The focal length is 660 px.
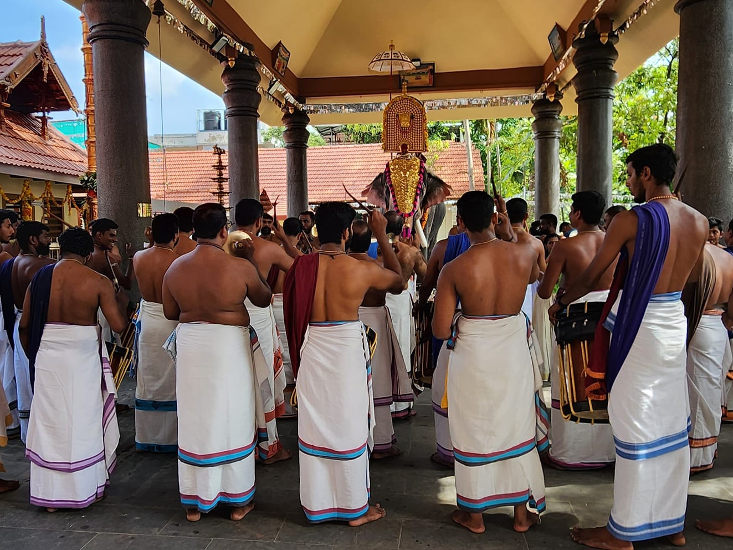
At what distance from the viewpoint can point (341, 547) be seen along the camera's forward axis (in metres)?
3.16

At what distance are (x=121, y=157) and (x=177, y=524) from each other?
300 centimetres

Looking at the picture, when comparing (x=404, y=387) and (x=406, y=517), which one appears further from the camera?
(x=404, y=387)

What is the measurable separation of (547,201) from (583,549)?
29.4 feet

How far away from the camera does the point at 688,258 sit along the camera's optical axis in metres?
3.10

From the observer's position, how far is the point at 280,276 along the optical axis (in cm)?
493

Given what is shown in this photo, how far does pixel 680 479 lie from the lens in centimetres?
314

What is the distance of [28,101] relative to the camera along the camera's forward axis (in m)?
12.3

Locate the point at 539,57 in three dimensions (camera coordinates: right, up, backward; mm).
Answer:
(2953, 3703, -11352)

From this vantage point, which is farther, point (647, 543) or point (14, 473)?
point (14, 473)

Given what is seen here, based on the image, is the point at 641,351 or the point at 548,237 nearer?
the point at 641,351

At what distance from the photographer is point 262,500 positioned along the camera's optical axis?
12.2 feet

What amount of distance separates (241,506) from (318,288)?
1.27 m

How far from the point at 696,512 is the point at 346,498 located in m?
1.88

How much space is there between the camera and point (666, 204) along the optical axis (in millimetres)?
3144

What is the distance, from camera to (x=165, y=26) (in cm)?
707

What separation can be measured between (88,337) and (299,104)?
29.0ft

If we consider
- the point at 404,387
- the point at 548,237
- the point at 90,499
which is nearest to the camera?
the point at 90,499

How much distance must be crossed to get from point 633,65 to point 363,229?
7002 millimetres

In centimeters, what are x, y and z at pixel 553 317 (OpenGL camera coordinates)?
(106, -24, -379)

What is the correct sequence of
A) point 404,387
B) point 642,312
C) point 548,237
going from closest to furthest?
point 642,312 → point 404,387 → point 548,237

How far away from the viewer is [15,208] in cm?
1097

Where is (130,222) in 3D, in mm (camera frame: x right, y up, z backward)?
(-1906, 423, -5237)
